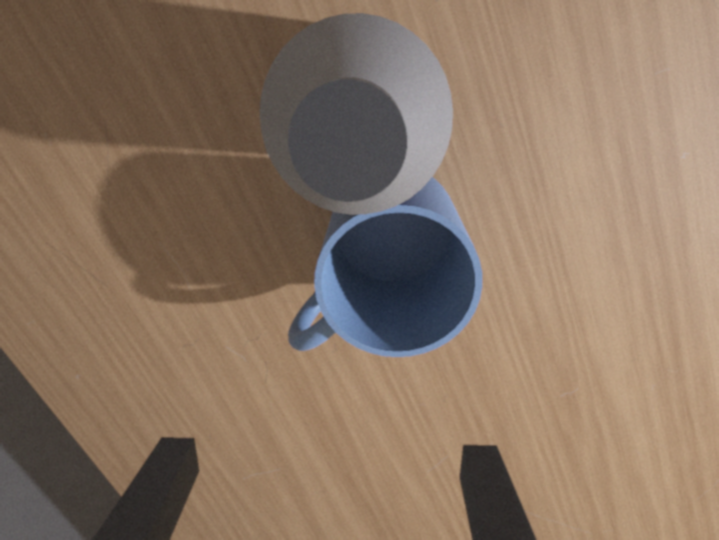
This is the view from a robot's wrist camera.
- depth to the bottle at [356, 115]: 120 mm.
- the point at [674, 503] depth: 360 mm.
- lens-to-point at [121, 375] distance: 333 mm.
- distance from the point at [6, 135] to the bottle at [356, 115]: 249 mm.
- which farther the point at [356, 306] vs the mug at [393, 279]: The mug at [393, 279].
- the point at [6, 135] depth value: 271 mm.
